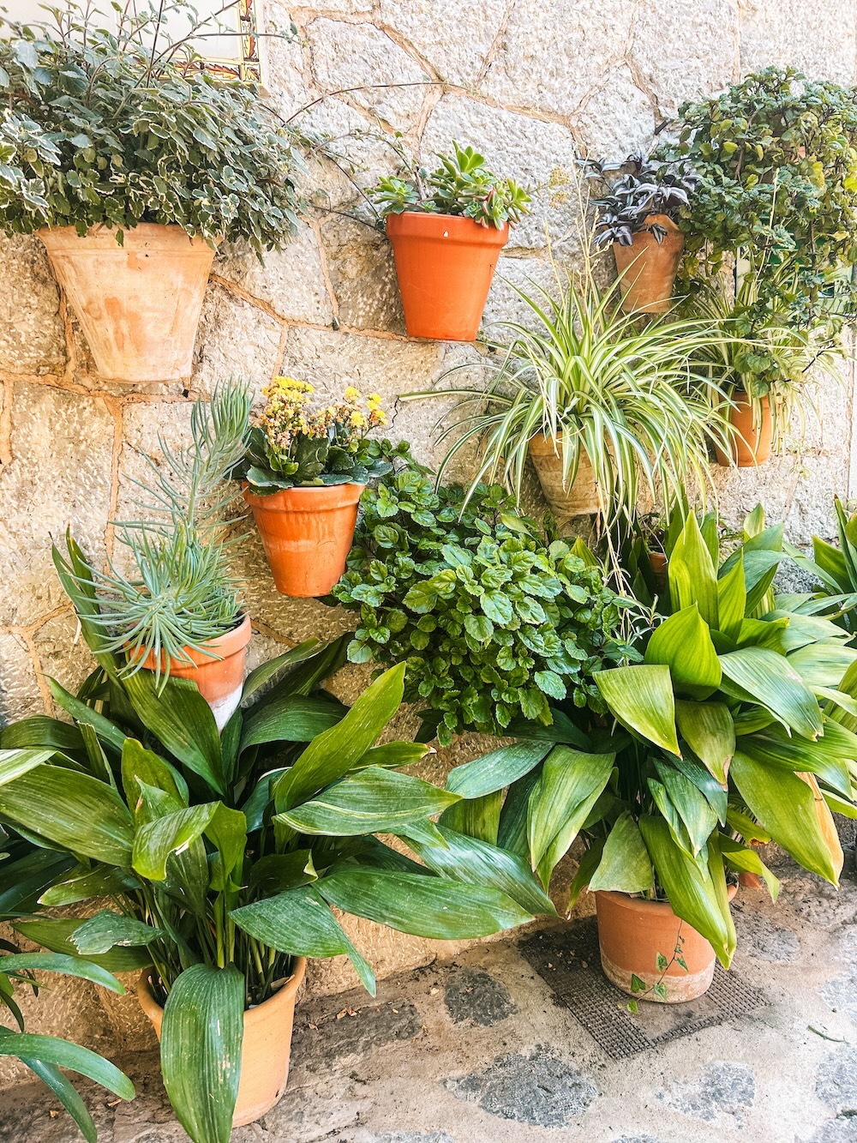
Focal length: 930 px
Seen from the camera, the metal drain grate lies at a depth of 1.64 m.
A string stretched from the metal drain grate @ column 612, row 1004 to the terracotta pot @ column 134, row 296 would measure 1.40 m.
Of the spider plant @ column 595, row 397 and the terracotta pot @ column 134, row 296, the one in front from the camera's view is the terracotta pot.
